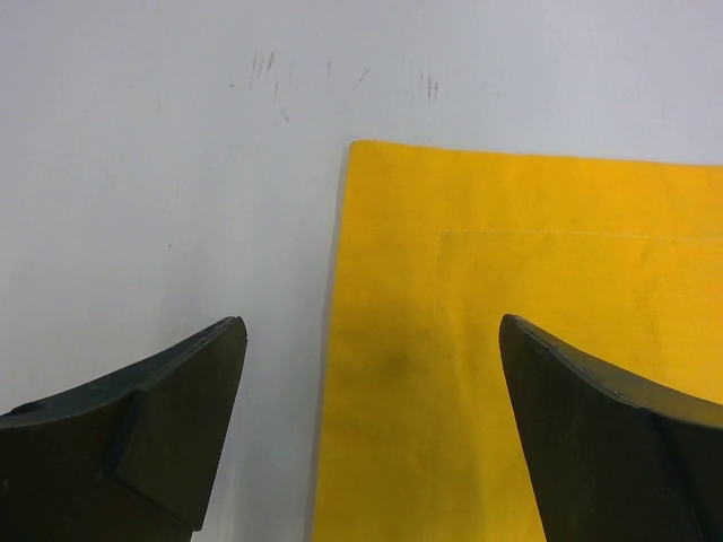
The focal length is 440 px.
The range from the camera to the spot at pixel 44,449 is 2.4 inches.
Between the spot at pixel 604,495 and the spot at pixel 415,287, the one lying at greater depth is the spot at pixel 415,287.
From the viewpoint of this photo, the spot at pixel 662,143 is 8.8 inches away.
